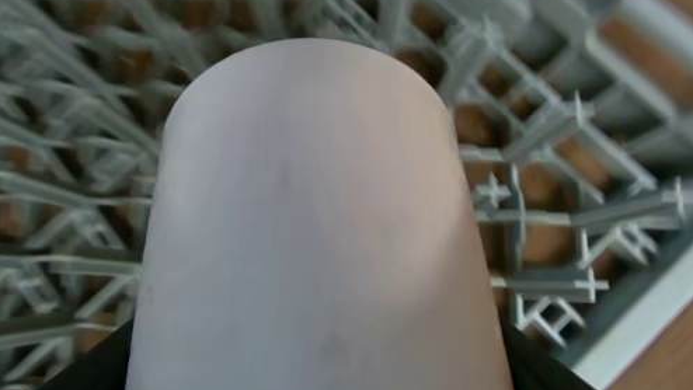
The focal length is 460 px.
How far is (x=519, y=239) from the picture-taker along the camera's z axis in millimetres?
272

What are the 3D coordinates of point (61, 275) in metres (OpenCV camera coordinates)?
(-0.175, 0.050, 0.265)

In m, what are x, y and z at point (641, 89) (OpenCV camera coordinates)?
(0.149, -0.054, 0.240)

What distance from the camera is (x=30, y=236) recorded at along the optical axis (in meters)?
0.271

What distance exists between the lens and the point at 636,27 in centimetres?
21.5

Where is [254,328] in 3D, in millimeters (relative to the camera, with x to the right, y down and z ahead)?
(-13, 18, 62)

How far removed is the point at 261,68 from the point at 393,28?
0.237 m

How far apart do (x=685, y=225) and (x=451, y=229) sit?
25.4 cm

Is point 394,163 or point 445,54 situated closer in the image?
point 394,163

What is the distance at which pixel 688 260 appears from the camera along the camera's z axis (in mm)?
258

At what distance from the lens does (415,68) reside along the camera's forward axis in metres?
0.300

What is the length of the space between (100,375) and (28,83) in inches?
11.51

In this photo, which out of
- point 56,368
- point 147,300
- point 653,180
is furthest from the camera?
point 653,180

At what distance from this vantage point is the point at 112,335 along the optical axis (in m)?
0.086

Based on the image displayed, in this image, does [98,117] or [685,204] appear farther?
[98,117]

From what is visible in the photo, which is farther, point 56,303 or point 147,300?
point 56,303

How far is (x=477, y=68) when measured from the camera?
292 mm

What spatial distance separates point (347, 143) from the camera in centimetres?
7.5

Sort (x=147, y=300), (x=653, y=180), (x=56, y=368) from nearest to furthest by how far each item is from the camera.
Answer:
(x=147, y=300)
(x=56, y=368)
(x=653, y=180)

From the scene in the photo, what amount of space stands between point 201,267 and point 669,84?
24.5 cm

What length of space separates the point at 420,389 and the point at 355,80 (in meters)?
0.051

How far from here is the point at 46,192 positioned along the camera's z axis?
272 millimetres
